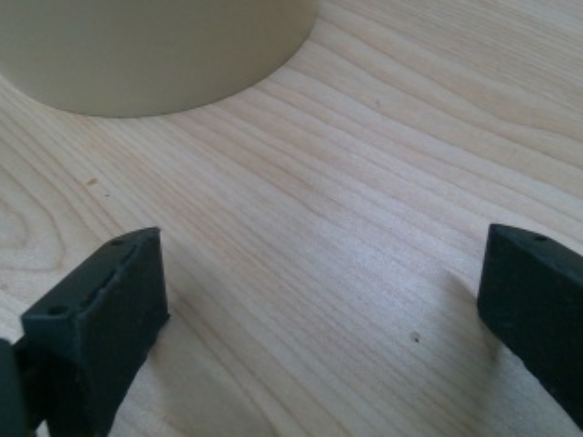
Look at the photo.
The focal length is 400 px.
[request] Is the gap between the camera and the spot at (421, 388) smaller than 0.2 m? Format: JSON
[reply] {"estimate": true}
[request] how far the spot at (71, 319) from the spot at (421, 388)
I need it in m. Format: JSON
[reply] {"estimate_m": 0.076}
[request] How far does the camera sit from the spot at (24, 294) in m? Format: JSON
[reply] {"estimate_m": 0.102}
[request] is the spot at (30, 122) behind the spot at (71, 319) depth-wise
Format: JSON
[reply] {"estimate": true}
[request] What's the spatial distance between the spot at (24, 294) and the spot at (323, 224) in m? Format: JSON
[reply] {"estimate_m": 0.081}
